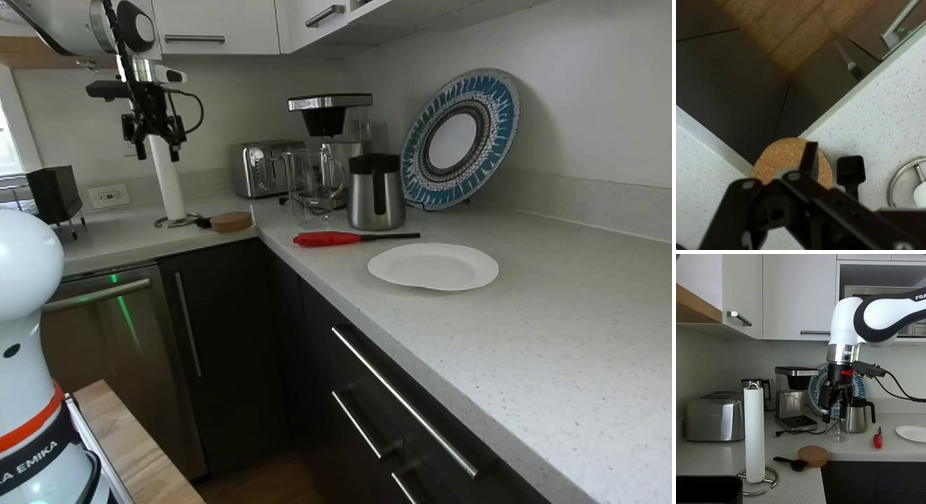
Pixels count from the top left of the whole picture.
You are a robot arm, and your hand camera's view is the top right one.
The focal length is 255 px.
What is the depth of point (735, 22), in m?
1.134
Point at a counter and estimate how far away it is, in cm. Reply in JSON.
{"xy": [919, 97], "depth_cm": 36.7}
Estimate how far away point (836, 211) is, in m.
0.087
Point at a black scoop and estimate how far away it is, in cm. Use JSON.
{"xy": [851, 170], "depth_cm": 39.7}
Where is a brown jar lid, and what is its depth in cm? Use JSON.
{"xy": [778, 154], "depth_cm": 34.6}
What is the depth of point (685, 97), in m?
0.421
